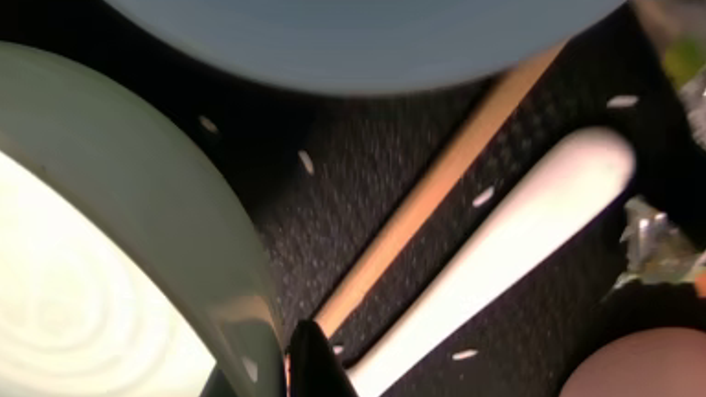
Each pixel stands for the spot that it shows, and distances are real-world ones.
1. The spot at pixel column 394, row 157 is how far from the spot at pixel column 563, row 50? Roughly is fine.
about 5cm
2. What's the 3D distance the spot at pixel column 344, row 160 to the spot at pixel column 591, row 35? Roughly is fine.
about 6cm
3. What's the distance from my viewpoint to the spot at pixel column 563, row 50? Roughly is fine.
about 15cm
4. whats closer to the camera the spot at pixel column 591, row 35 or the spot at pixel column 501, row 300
the spot at pixel column 591, row 35
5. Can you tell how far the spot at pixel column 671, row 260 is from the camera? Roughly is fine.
about 15cm
